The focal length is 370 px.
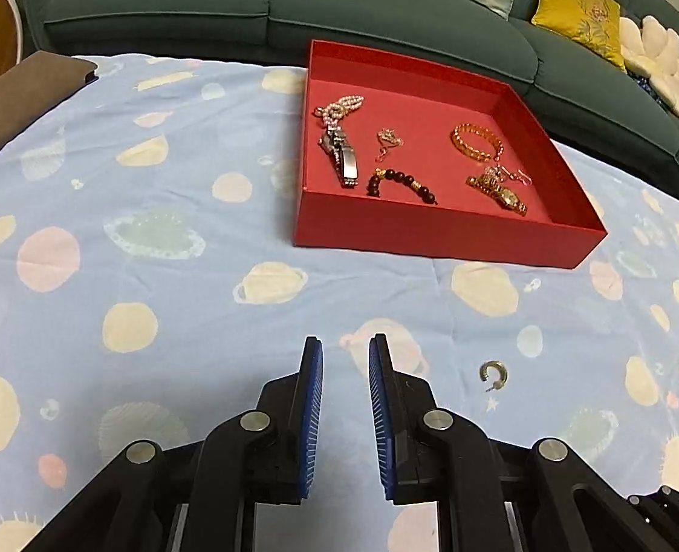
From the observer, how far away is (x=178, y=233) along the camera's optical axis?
0.748 ft

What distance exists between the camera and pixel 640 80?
3.041 feet

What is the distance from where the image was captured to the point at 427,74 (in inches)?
14.48

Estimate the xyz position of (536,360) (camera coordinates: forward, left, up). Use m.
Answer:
(0.224, -0.132, -0.058)

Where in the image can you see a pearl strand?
(339,109)

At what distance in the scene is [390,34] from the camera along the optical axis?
29.18 inches

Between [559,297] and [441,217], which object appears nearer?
[441,217]

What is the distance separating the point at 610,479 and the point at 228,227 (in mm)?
316

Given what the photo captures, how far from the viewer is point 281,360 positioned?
0.20 metres

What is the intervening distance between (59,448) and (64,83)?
37.2 cm

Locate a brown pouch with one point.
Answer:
(6, 105)

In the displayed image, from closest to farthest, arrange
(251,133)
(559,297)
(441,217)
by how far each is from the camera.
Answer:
(441,217) < (559,297) < (251,133)

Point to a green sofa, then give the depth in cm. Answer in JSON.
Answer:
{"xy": [406, 2], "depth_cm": 75.7}

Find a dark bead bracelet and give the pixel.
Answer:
(401, 183)

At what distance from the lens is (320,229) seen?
0.23 m

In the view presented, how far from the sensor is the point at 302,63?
0.85 m

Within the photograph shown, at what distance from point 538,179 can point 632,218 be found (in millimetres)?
173

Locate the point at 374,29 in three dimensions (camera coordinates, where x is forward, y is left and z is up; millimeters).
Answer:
(735, -80, 572)

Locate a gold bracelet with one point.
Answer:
(476, 140)

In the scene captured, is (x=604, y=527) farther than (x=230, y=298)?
No

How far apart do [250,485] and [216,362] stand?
12.7 centimetres

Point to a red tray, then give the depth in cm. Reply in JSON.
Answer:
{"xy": [442, 238], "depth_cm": 24.0}

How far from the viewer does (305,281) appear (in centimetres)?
22.8
